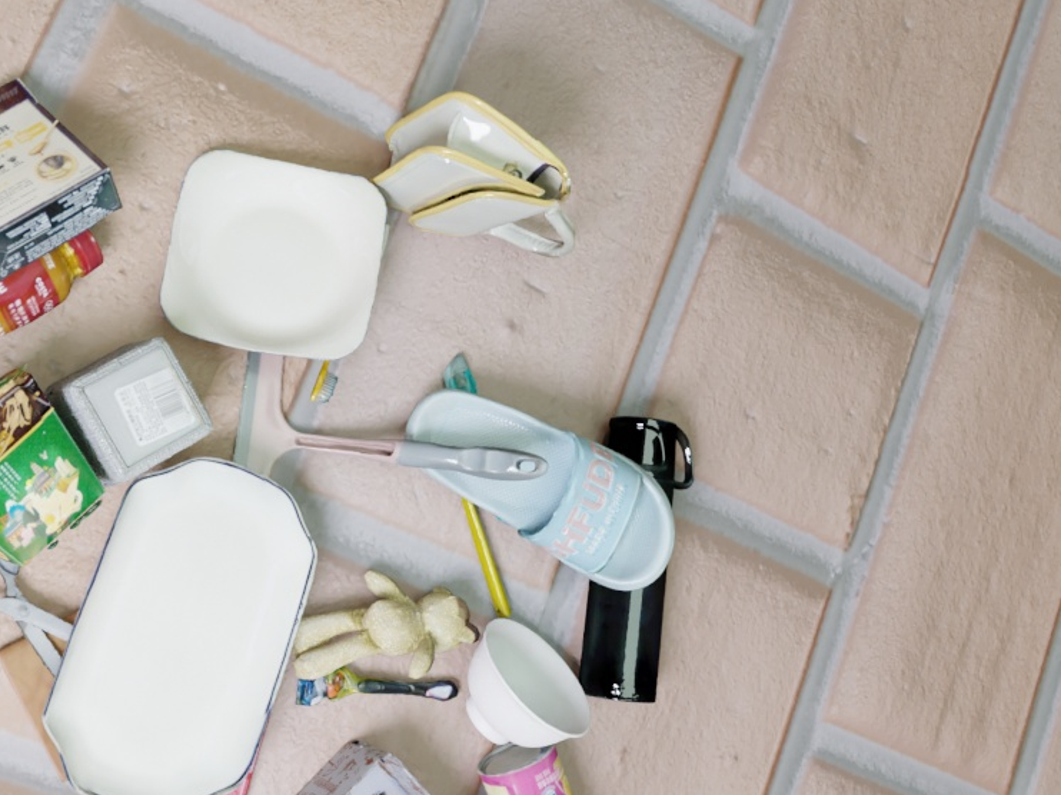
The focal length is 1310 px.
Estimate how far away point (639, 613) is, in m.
1.110
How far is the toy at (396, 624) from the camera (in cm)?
105.6
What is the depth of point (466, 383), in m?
1.114
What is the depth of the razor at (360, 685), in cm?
107.6
